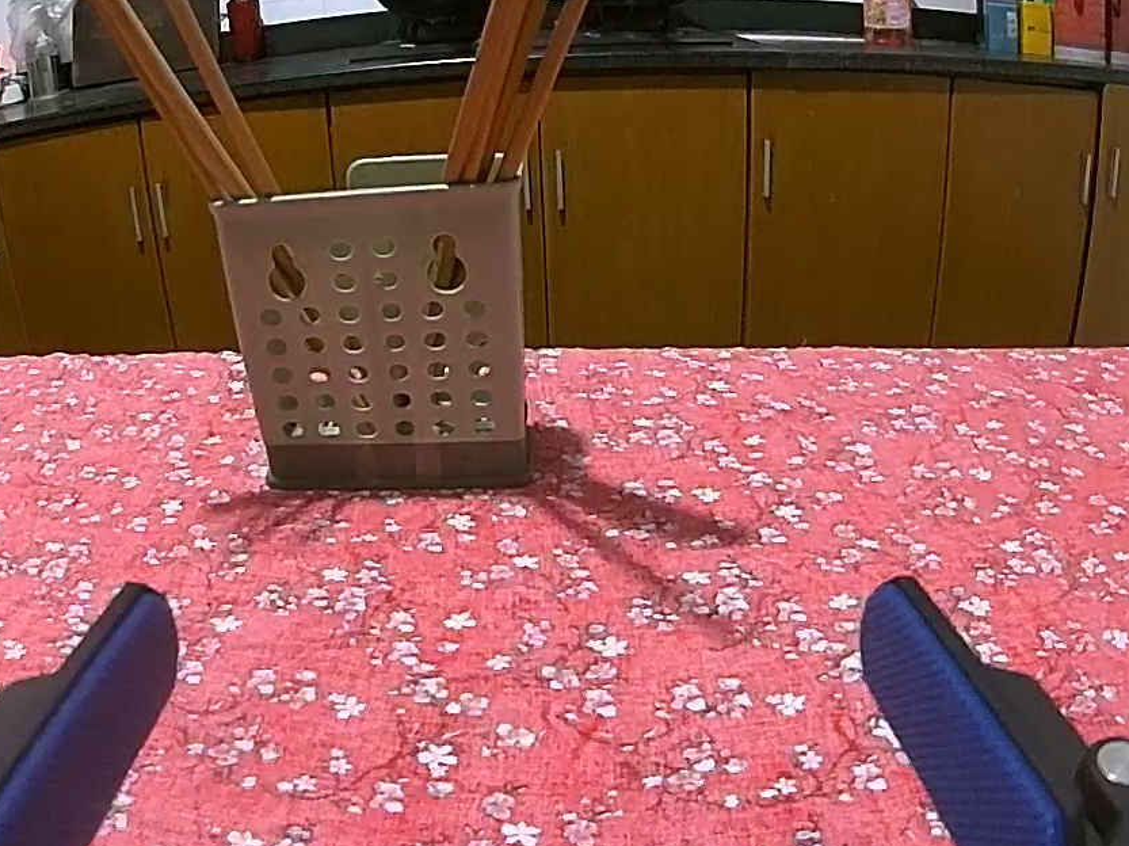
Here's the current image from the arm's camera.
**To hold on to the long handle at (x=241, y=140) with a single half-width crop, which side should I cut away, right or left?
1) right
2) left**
1) right

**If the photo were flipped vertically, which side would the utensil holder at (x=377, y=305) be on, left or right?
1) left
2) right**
1) left

